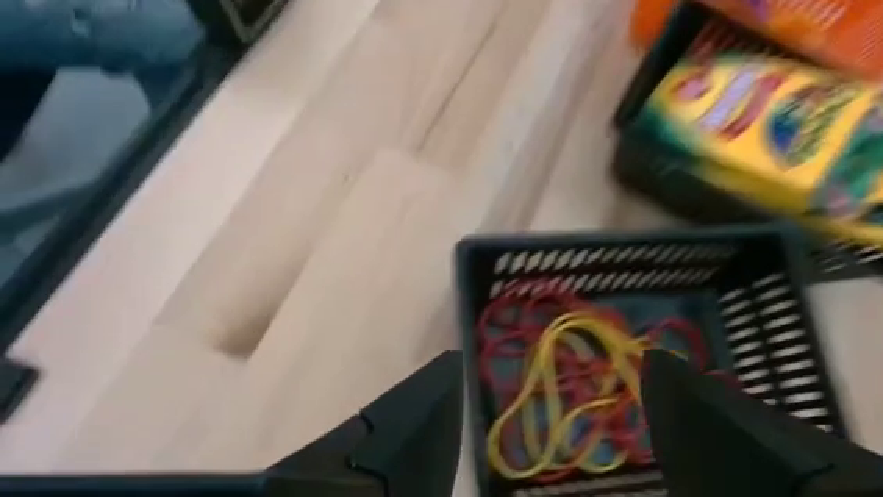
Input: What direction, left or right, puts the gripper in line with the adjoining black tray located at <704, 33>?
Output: Right
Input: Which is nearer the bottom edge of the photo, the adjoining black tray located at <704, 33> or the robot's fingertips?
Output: The robot's fingertips
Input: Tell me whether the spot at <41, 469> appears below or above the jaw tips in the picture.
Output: Below
